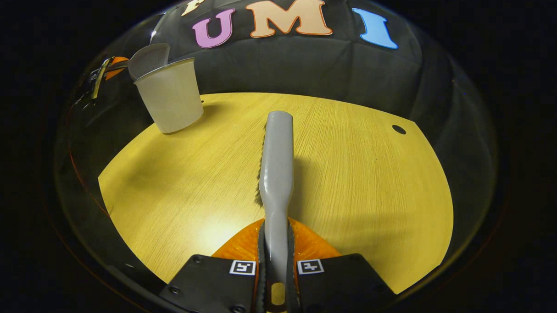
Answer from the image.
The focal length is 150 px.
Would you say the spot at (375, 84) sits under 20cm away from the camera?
No.
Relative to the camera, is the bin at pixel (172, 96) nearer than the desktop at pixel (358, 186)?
No.
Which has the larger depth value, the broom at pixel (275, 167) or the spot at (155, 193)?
The spot at (155, 193).
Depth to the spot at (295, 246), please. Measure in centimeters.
About 8.7cm.
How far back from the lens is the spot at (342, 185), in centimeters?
About 20.5cm.
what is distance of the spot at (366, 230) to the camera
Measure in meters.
About 0.147m.
